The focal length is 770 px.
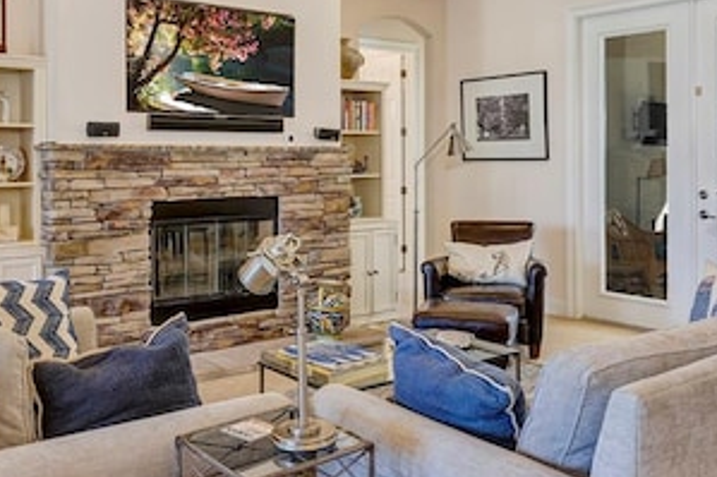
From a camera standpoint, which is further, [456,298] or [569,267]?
[569,267]

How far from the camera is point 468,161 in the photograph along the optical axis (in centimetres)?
692

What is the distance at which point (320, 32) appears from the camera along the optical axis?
5.40 m

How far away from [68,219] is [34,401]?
2703 mm

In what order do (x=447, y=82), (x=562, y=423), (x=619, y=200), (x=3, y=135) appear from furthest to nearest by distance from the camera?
(x=447, y=82) → (x=619, y=200) → (x=3, y=135) → (x=562, y=423)

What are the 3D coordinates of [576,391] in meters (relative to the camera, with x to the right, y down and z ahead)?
(0.47, 0.32, 1.72)

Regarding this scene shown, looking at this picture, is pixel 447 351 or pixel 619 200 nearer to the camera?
pixel 447 351

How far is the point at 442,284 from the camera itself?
5.28 m

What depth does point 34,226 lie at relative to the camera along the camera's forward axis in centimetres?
464

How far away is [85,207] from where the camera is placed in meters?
4.48

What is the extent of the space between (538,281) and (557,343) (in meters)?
0.69

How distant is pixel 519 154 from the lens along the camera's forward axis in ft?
21.3

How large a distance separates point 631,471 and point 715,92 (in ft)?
14.5

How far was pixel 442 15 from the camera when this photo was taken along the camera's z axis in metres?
6.99

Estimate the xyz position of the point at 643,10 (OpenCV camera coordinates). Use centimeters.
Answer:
(212, -170, 561)

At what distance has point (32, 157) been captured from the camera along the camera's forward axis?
466 cm

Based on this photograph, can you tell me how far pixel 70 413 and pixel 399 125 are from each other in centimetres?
524

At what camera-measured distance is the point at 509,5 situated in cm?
644

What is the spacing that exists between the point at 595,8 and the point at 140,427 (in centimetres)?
507

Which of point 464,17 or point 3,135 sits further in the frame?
point 464,17

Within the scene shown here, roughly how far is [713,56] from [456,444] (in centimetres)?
443

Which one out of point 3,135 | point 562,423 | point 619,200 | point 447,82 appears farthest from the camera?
point 447,82

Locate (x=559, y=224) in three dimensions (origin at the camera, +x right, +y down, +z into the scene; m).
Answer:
(1.63, -0.14, 6.29)
